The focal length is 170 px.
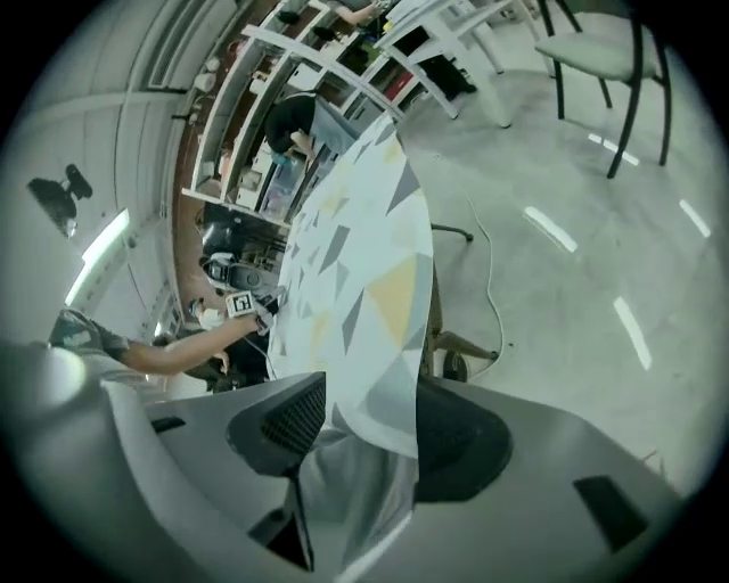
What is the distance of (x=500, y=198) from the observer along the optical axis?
65.2 centimetres

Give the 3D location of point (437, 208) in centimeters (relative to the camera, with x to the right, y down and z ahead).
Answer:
(42.8, -48.5, 92.2)

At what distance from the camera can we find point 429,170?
1038 mm

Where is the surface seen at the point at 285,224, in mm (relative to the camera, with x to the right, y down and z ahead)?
(-1123, -922, 2195)

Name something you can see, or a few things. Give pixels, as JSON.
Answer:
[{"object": "tablecloth", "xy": [354, 263]}]

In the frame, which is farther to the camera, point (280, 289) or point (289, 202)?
point (289, 202)

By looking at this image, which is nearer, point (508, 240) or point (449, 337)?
point (449, 337)

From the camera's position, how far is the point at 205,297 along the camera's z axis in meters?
3.350

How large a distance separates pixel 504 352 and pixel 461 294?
298 millimetres

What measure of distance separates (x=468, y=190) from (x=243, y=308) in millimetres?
1163

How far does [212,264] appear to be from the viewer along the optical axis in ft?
5.664

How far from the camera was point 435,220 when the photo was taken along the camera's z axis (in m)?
0.922

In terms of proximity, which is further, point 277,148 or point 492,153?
point 277,148

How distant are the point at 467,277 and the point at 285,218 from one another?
7.635ft

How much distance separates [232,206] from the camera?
1760 millimetres

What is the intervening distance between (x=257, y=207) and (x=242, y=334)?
2171 mm

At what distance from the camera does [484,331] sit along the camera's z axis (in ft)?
1.944

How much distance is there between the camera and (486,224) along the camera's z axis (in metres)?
0.692
